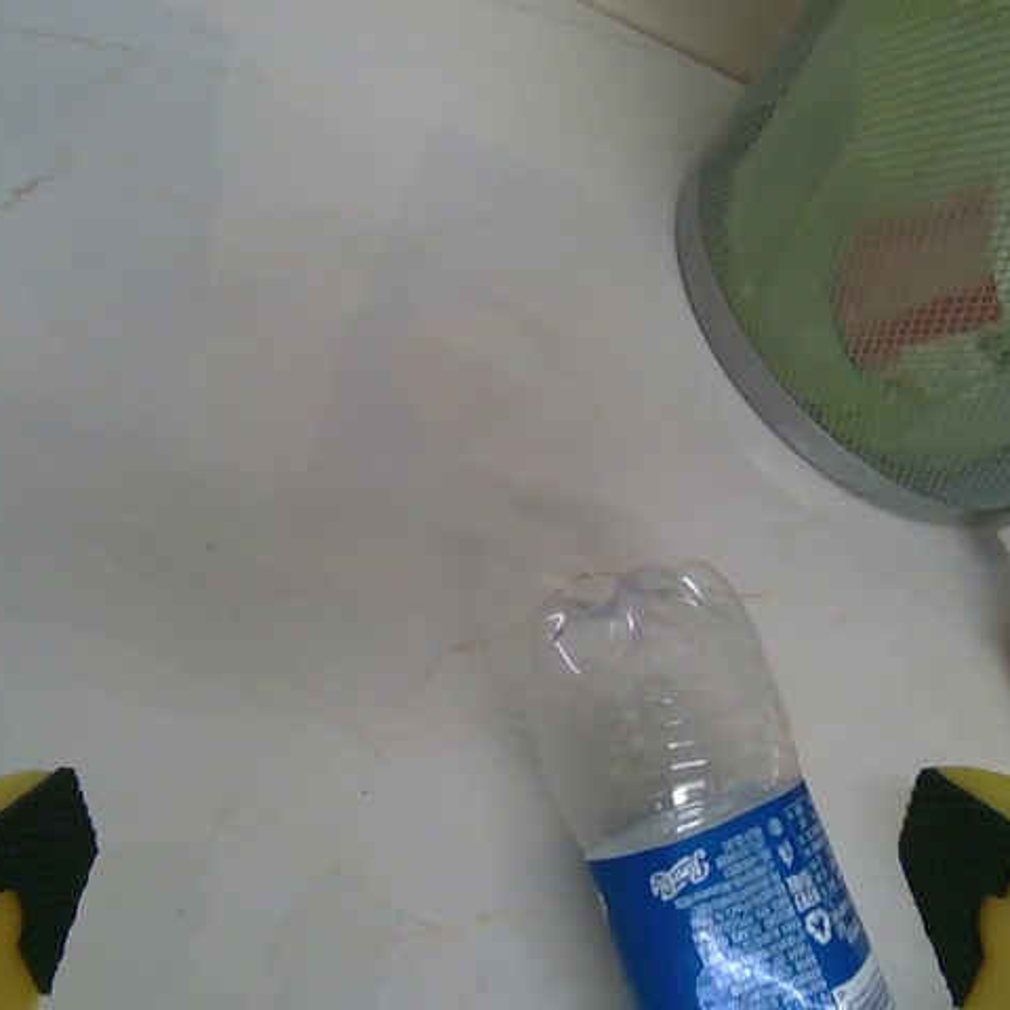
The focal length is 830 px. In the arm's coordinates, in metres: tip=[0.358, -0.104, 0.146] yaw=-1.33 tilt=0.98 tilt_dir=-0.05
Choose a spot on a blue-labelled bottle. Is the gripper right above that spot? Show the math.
Blue-labelled bottle: pixel (659, 720)
Spot straight below the gripper: (288, 874)
Error right in the picture: about 0.075 m
Error up in the picture: about 0.031 m
Picture right, in the arm's axes = (cos(yaw), sin(yaw)) = (cos(-1.33), sin(-1.33)) = (0.238, -0.971)
Picture up, in the arm's axes = (-sin(yaw), cos(yaw)) = (0.971, 0.238)
Move = error right * picture right + error up * picture up = 0.075 * (0.238, -0.971) + 0.031 * (0.971, 0.238) = (0.048, -0.065) m
Target = tip + move = (0.358, -0.104) + (0.048, -0.065) = (0.406, -0.169) m
Distance to move = sqrt(0.048^2 + (-0.065)^2) = 0.081 m
Lined up (within 0.02 m)? 0.081 >= 0.02, so no
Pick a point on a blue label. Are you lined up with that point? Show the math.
Blue label: pixel (731, 916)
Spot straight below the gripper: (288, 874)
Error right in the picture: about 0.089 m
Error up in the picture: about -0.011 m
Picture right, in the arm's axes = (cos(yaw), sin(yaw)) = (cos(-1.33), sin(-1.33)) = (0.238, -0.971)
Picture up, in the arm's axes = (-sin(yaw), cos(yaw)) = (0.971, 0.238)
Move = error right * picture right + error up * picture up = 0.089 * (0.238, -0.971) + (-0.011) * (0.971, 0.238) = (0.011, -0.089) m
Target = tip + move = (0.358, -0.104) + (0.011, -0.089) = (0.369, -0.193) m
Distance to move = sqrt(0.011^2 + (-0.089)^2) = 0.090 m
Lined up (within 0.02 m)? 0.090 >= 0.02, so no
